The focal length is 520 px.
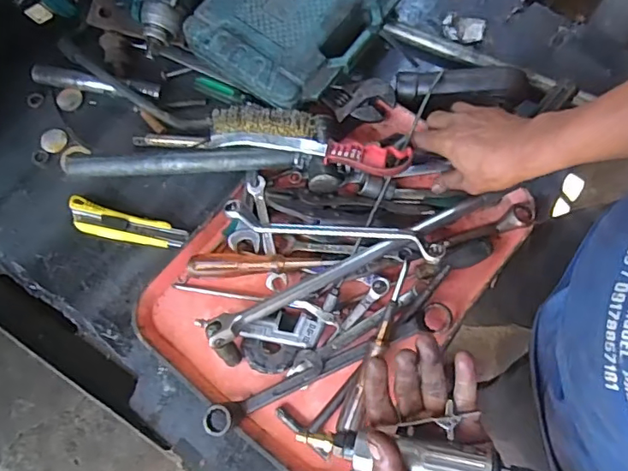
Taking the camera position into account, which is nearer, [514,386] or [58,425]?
[514,386]

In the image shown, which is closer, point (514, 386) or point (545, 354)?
point (545, 354)

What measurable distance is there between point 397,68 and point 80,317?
490 millimetres

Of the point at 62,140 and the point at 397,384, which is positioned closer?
the point at 397,384

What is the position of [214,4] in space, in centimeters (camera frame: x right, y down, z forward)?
(-11.8, -27.4, 62.2)

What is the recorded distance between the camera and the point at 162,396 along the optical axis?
1.860ft

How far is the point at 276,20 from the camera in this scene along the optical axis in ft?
2.01

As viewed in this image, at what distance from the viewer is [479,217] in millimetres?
611

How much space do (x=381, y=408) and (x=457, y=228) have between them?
285mm

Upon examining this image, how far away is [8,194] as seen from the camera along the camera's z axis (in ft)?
2.11

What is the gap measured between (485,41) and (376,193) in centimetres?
26.9

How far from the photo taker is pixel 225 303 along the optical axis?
59.8cm

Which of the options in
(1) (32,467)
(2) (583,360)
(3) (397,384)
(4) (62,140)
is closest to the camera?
(2) (583,360)

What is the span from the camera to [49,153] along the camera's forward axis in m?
0.65

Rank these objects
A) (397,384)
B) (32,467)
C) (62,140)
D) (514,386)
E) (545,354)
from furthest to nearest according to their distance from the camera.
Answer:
(32,467) → (62,140) → (514,386) → (545,354) → (397,384)

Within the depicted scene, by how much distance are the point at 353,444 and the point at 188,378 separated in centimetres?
23.8

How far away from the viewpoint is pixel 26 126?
0.67 meters

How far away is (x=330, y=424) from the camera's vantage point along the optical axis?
1.755 ft

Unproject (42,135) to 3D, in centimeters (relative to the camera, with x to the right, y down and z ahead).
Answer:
(-34.3, -12.6, 66.1)

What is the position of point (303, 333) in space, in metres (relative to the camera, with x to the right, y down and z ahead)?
(-0.011, 0.103, 0.552)

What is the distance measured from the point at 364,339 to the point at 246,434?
0.15m

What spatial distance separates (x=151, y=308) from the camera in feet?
1.94

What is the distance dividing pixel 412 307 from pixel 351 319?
6.7 cm
